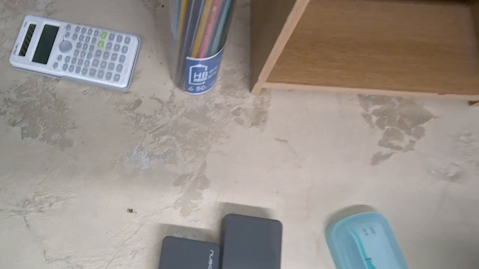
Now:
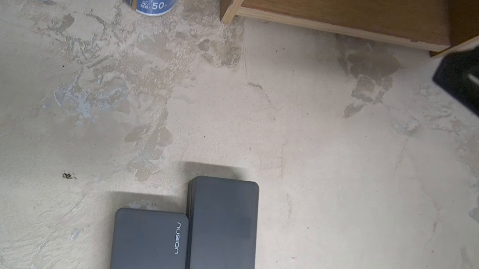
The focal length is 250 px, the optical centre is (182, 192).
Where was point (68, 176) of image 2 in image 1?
[131, 211]
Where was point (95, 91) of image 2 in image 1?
[153, 150]
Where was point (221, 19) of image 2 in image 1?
[251, 91]
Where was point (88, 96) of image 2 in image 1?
[148, 153]
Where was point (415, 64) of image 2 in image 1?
[451, 113]
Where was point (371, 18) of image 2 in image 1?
[390, 78]
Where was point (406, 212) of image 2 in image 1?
[454, 259]
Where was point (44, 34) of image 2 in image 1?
[122, 113]
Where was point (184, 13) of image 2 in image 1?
[221, 90]
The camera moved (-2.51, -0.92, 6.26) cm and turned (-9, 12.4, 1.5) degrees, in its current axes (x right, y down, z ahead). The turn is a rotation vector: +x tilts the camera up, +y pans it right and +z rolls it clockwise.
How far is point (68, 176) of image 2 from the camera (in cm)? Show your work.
Match in image 1: (131, 211)
Lens distortion: small
Corrected for the turn = (131, 211) rotated by (9, -12.4, -1.5) degrees = (71, 174)
Parallax in x = 71 − 68 = 3 px, too small to triangulate
Estimated depth ≈ 23.6 cm
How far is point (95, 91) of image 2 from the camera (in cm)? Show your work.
Match in image 1: (153, 150)
Lens distortion: small, but non-square pixels can throw off triangulation
Estimated depth ≈ 24.4 cm
